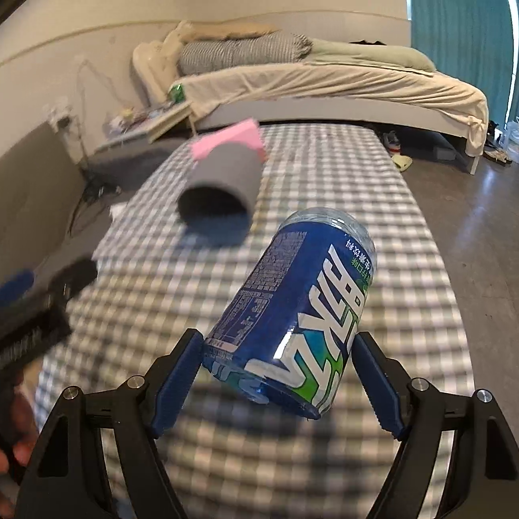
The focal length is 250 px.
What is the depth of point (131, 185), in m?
0.78
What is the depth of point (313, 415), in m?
0.09
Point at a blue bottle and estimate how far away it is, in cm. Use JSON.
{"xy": [279, 343], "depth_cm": 8.8}
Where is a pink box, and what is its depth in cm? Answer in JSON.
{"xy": [246, 132], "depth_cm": 29.1}
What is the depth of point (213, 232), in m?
0.23
